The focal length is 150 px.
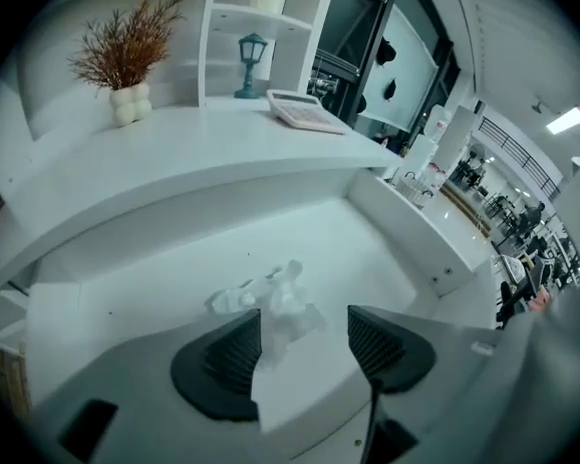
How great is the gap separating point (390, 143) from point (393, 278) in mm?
2465

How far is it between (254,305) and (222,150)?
16.1 cm

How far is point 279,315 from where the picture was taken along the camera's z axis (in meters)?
0.154

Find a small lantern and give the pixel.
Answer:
[253, 61]

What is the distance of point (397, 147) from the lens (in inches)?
73.35

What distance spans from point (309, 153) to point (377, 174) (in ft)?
0.657

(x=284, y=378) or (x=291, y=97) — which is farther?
(x=291, y=97)

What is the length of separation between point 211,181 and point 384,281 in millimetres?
254

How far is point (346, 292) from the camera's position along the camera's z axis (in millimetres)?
184

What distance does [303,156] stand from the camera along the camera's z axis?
0.438ft

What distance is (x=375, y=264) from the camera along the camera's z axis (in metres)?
0.220

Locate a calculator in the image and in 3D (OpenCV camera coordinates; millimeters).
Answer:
(304, 111), at (22, -207, 221)

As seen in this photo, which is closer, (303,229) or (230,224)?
(230,224)

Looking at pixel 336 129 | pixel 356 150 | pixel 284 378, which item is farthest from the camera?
pixel 336 129

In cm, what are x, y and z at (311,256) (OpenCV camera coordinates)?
(3.1, 3.5, 21.4)

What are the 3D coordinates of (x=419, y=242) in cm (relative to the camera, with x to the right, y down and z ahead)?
(22.8, 1.7, 21.4)

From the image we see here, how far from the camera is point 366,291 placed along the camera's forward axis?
0.615 ft

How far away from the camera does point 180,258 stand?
0.177 m

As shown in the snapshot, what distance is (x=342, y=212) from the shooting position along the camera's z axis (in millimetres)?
292

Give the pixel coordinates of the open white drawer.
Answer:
[156,273]

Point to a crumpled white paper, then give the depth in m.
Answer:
[273, 296], 0.166 m
